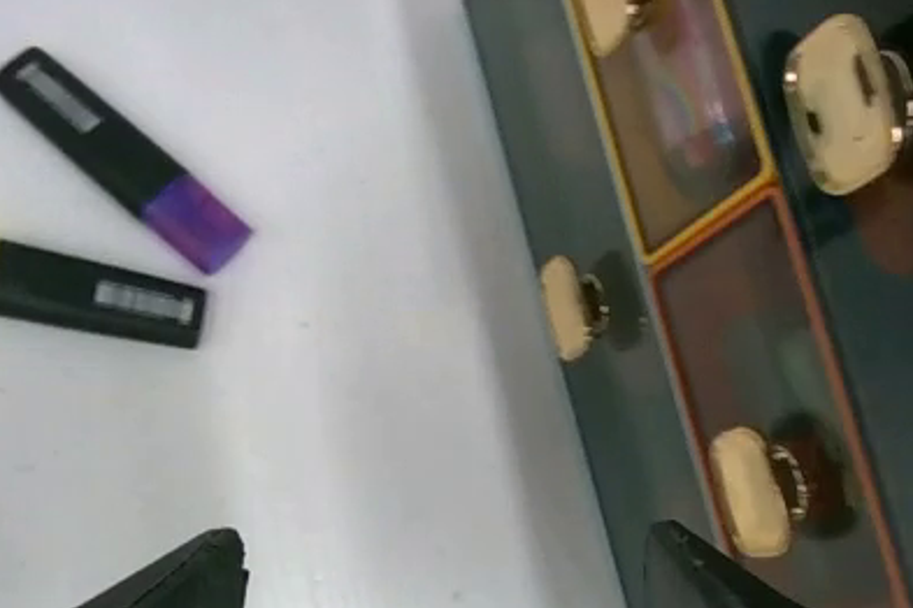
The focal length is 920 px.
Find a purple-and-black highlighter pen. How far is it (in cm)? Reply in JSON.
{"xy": [56, 103], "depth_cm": 33.2}
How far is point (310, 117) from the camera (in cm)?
37.8
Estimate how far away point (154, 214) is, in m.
0.334
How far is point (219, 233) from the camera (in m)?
0.340
